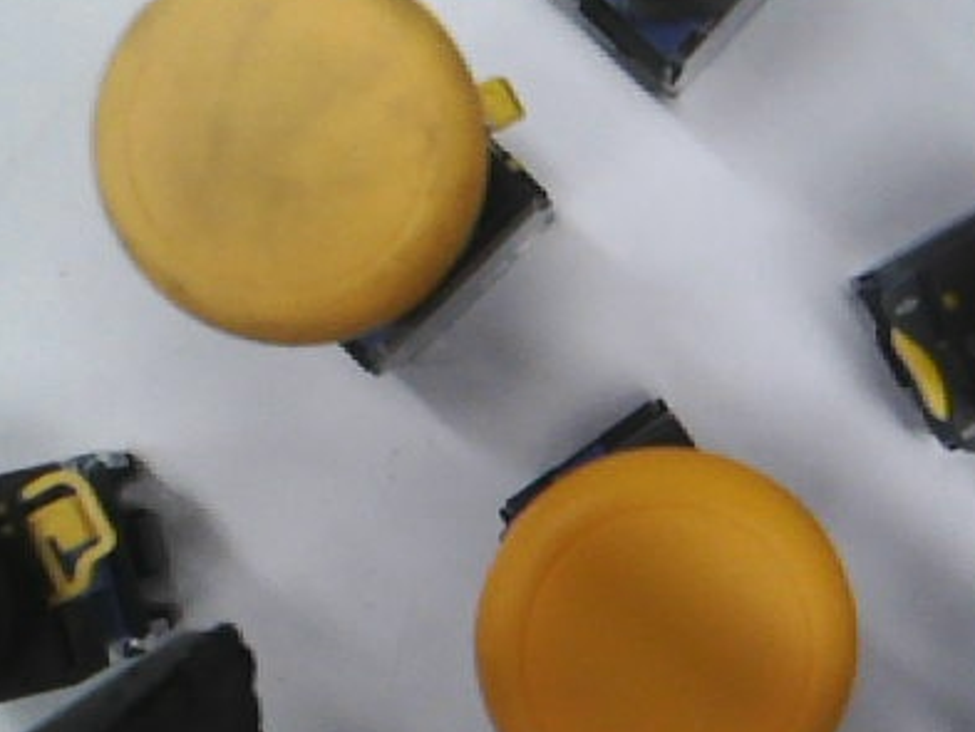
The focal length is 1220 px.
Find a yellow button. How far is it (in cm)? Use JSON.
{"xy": [668, 641], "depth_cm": 12.0}
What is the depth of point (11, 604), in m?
0.152
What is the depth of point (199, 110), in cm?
11.8
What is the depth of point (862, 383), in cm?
19.6
